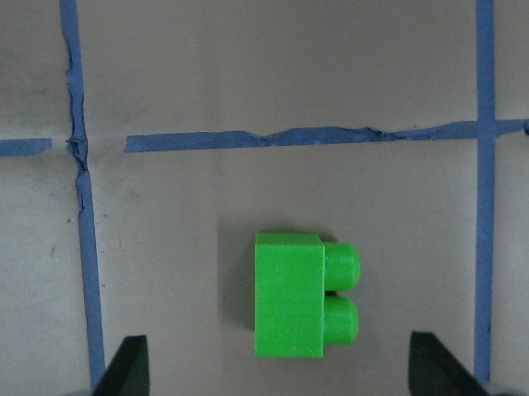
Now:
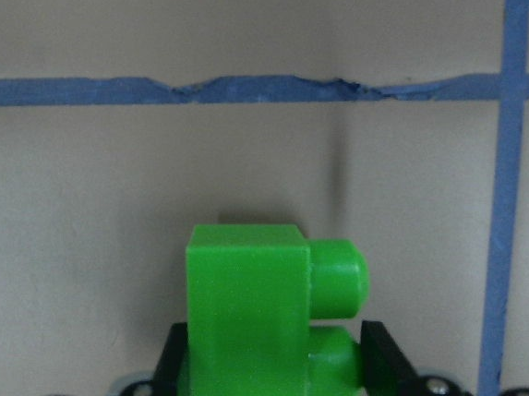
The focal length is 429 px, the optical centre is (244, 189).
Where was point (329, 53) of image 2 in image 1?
[360, 111]
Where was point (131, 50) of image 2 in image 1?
[234, 114]
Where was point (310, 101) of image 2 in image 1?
[349, 142]
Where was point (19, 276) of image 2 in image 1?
[161, 259]
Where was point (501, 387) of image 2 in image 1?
[492, 336]
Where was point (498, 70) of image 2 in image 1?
[475, 118]
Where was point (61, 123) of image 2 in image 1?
[190, 161]
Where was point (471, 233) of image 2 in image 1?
[462, 228]
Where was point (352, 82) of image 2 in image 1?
[376, 130]
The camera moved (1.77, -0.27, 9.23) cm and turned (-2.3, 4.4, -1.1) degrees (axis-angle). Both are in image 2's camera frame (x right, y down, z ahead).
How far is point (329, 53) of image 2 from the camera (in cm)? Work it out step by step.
Match in image 1: (360, 111)
Lens distortion: small
With the camera's turn undone = (360, 111) rotated by (2.3, -4.4, 1.1) degrees = (328, 97)
Parallax in y = 97 - 53 = 44 px
Pixels from centre = 97 - 189 = -92 px
Depth = (focal length * move down - pixels from centre * move ahead) / parallax = (429 * (-0.27) - (-92) * 9.23) / 44 = (-115.83 - (-849.16)) / 44 = 733.33 / 44 = 16.7 cm
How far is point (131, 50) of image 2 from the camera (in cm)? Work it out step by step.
Match in image 1: (234, 114)
Lens distortion: small
With the camera's turn undone = (234, 114) rotated by (2.3, -4.4, 1.1) degrees = (202, 95)
Parallax in x = 202 - 131 = 71 px
Pixels from centre = 202 - 244 = -42 px
Depth = (focal length * move right - pixels from centre * move ahead) / parallax = (429 * 1.77 - (-42) * 9.23) / 71 = (759.33 - (-387.66)) / 71 = 1146.99 / 71 = 16.2 cm
